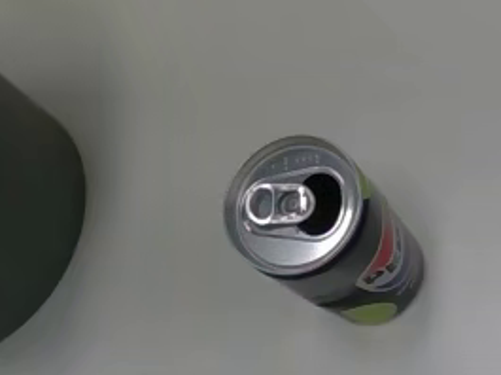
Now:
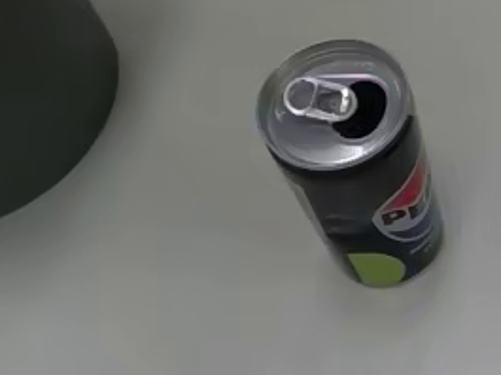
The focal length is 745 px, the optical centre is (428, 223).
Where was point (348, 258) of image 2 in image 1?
[341, 313]
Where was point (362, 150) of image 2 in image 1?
[331, 242]
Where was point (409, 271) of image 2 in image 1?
[400, 307]
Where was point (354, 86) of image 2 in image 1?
[307, 181]
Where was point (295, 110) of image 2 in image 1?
[260, 220]
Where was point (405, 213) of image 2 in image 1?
[384, 271]
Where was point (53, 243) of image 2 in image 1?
[68, 344]
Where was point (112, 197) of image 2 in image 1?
[109, 288]
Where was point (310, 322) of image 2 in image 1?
[322, 370]
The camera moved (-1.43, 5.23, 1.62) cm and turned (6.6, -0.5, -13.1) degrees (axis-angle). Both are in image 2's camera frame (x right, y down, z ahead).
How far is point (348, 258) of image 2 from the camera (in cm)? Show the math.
Same point in image 1: (341, 313)
Lens distortion: small
With the camera's turn undone = (341, 313) rotated by (-6.6, 0.5, 13.1) degrees = (318, 379)
Shift in y = 379 - 258 = 121 px
Pixels from centre = 379 - 223 = 156 px
Depth = (focal length · move down - pixels from centre · move ahead) / shift = (745 · 5.23 - 156 · 1.62) / 121 = (3896.35 - 252.72) / 121 = 3643.63 / 121 = 30.1 cm
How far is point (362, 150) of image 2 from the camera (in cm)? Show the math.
Same point in image 1: (331, 242)
Lens distortion: small
With the camera's turn undone = (331, 242) rotated by (-6.6, 0.5, 13.1) degrees = (325, 306)
Shift in y = 306 - 150 = 156 px
Pixels from centre = 306 - 223 = 83 px
Depth = (focal length · move down - pixels from centre · move ahead) / shift = (745 · 5.23 - 83 · 1.62) / 156 = (3896.35 - 134.46) / 156 = 3761.89 / 156 = 24.1 cm
